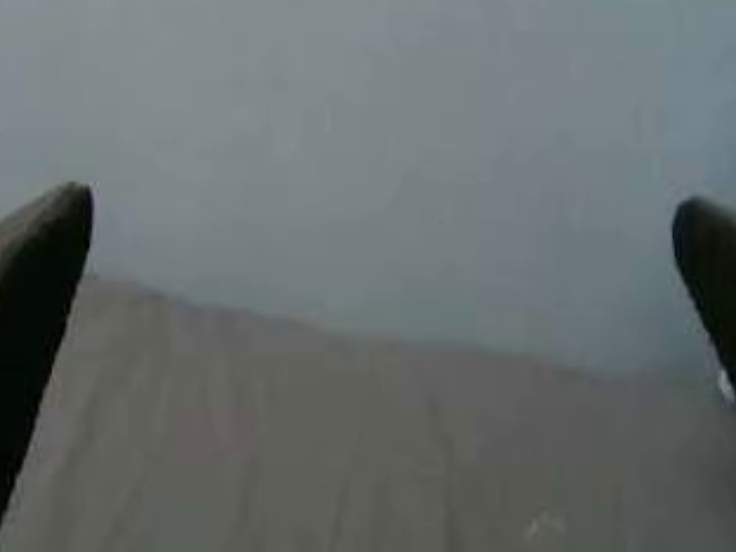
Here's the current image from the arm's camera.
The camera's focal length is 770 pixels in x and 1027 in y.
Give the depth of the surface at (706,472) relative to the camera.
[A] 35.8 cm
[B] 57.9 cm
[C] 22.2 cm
[B]
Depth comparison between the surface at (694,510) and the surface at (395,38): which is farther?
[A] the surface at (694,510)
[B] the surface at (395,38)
[B]
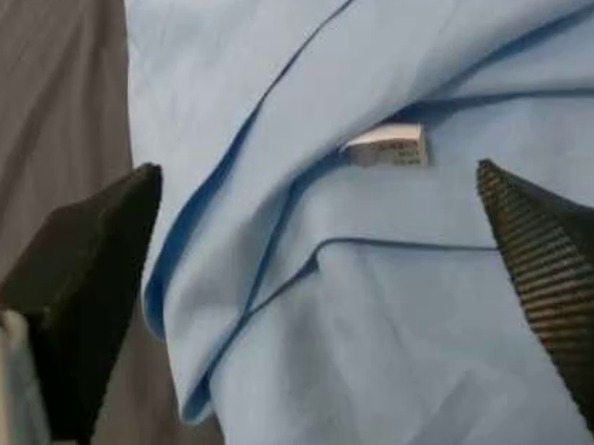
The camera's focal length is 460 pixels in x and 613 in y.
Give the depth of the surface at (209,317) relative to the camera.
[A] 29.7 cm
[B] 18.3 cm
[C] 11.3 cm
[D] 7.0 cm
[B]
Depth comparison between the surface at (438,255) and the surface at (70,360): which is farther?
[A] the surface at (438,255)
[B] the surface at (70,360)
[A]
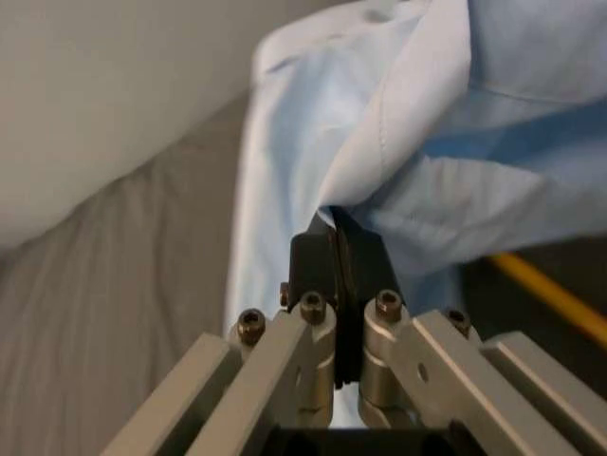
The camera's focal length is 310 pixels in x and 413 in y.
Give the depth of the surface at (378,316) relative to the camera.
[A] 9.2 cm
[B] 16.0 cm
[A]
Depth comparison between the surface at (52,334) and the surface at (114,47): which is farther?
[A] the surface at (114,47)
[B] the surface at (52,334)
[B]
